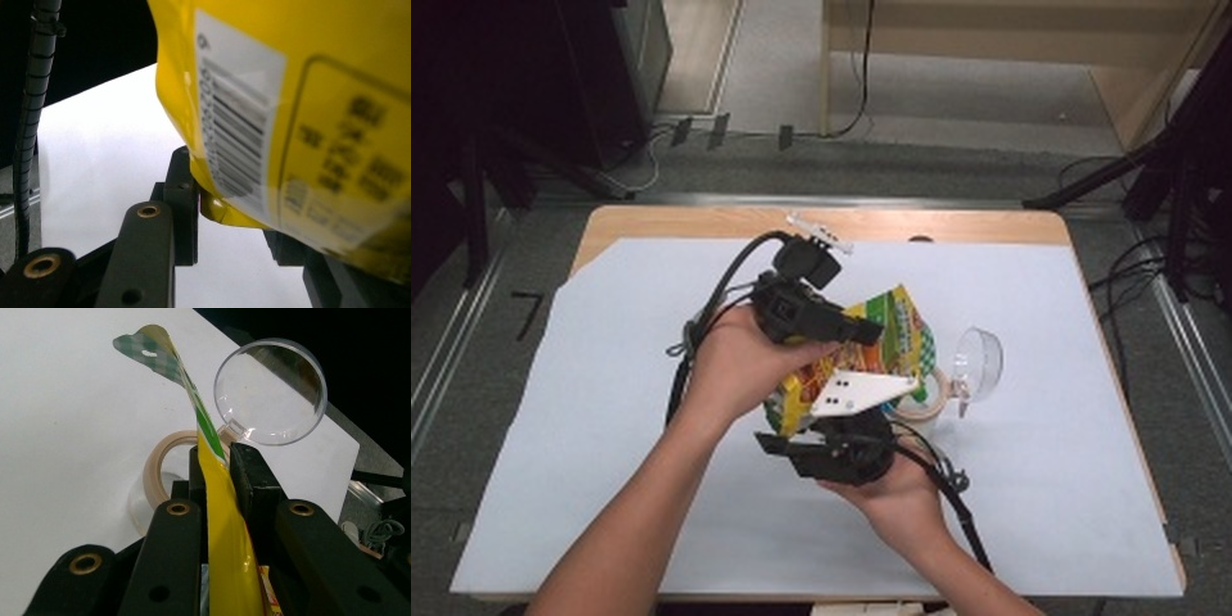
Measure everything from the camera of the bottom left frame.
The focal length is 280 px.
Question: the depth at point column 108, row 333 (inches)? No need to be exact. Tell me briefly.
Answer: Around 14 in.

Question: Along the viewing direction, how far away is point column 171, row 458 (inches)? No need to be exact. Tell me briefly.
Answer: 12 in, roughly.

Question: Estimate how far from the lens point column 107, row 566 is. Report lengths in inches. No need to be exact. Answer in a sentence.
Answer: The camera is 2 in from point column 107, row 566.

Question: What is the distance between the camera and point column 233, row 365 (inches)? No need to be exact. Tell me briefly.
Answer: Depth: 8 in.

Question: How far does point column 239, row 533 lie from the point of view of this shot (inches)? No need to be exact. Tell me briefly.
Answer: About 3 in from the camera.

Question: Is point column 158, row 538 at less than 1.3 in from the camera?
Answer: no

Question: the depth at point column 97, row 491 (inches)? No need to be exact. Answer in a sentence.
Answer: It's roughly 11 in from the lens.

